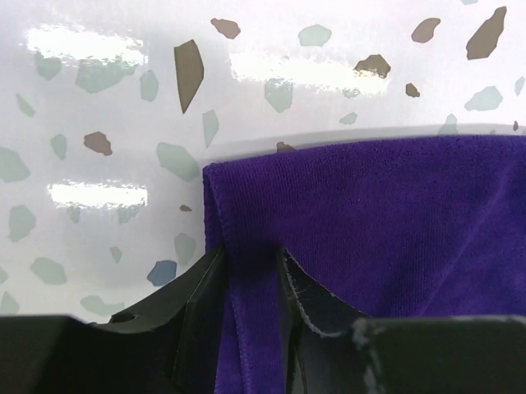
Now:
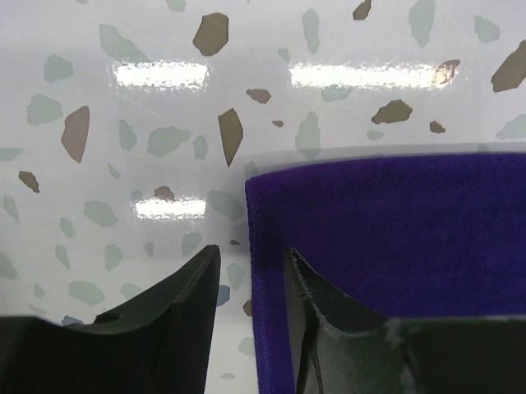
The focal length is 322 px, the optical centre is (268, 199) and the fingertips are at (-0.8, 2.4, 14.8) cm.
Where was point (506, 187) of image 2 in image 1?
[474, 170]
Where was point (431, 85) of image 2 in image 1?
[410, 43]
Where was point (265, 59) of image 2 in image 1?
out of view
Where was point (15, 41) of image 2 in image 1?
out of view
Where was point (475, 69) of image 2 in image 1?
[453, 31]
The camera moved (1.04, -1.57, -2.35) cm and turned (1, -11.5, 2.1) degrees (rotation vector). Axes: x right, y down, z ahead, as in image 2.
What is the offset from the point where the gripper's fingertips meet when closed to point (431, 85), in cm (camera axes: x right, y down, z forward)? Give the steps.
Match in image 1: (410, 43)
Lens distortion: small
With the camera's turn undone = (410, 43) rotated by (-1, 11.5, -2.1) degrees = (487, 25)
Parallax in y = 25 - 85 = -60 px
Pixels from centre = 25 - 199 = -174 px
Depth = (focal length · move down - pixels from centre · move ahead) / parallax = (322 · (-1.57) - (-174) · (-2.35)) / (-60) = (-505.54 - 408.9) / (-60) = -914.44 / (-60) = 15.2 cm
Right of the camera ≈ 7.8 cm
Down from the camera ≈ -5.5 cm
From the fingertips = (right, down, depth) - fingertips = (7.8, -5.5, 15.2) - (-0.8, 2.4, 14.8) = (8.6, -7.9, 0.4) cm
Between the fingers? no
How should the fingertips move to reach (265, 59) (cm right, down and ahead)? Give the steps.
Match in image 1: out of view, so can't triangulate
Depth by eye ≈ 14.5 cm
Right of the camera = (x - centre x) · depth / focal length = (265 - 268) · 14.5 / 322 = -0.1 cm
Down from the camera = (y - centre y) · depth / focal length = (59 - 199) · 14.5 / 322 = -6.3 cm
From the fingertips = (right, down, depth) - fingertips = (-0.1, -6.3, 14.5) - (-0.8, 2.4, 14.8) = (0.7, -8.7, -0.3) cm
Between the fingers? no
